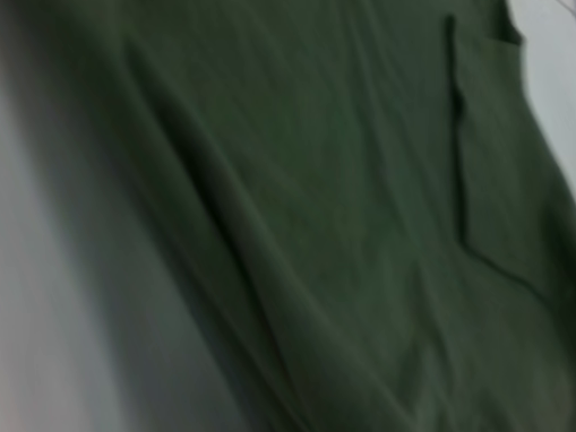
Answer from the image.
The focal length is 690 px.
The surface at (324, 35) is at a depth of 35 centimeters.
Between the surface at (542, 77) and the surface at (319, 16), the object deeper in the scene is the surface at (542, 77).
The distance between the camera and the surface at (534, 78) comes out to 64 centimeters.
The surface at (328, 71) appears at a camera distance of 35 centimeters.
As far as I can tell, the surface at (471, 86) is 49 centimeters from the camera.
